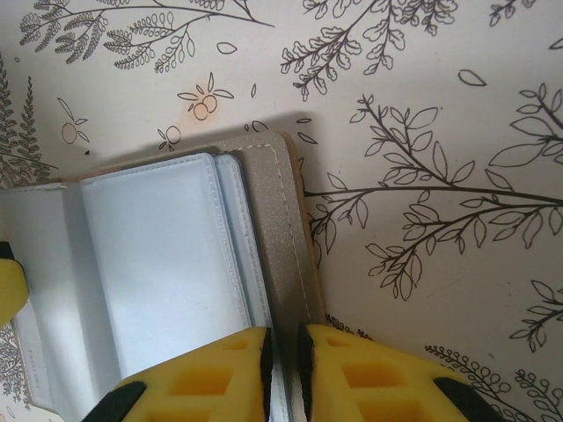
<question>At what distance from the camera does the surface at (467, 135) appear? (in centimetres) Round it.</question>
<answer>approximately 7 centimetres</answer>
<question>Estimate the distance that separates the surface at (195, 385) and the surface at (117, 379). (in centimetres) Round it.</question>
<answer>approximately 8 centimetres</answer>
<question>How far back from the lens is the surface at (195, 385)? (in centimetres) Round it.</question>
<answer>approximately 7 centimetres</answer>
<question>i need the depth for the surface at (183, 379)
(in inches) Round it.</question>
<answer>approximately 3 inches</answer>
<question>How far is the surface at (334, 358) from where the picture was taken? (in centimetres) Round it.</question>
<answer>approximately 7 centimetres</answer>
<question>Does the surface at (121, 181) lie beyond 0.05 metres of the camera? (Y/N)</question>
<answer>Y</answer>
